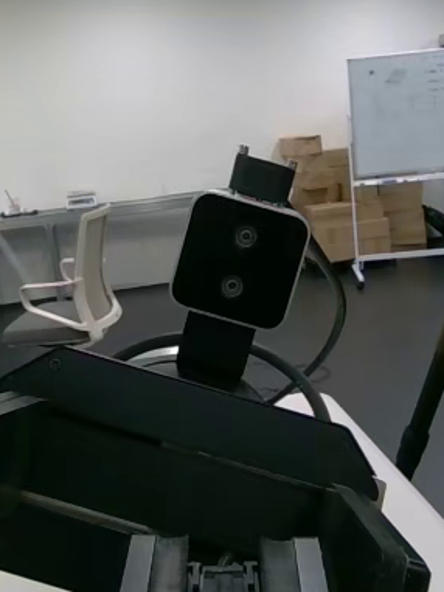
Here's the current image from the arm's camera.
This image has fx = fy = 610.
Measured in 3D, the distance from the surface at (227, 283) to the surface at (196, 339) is 0.03 metres.
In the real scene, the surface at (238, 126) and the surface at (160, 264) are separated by 1.30 metres, point to point.
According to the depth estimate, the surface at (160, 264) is 5.03 metres from the camera.
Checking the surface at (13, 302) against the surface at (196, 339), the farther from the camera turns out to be the surface at (13, 302).
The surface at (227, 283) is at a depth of 0.21 metres.
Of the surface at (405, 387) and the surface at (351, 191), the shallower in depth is the surface at (405, 387).
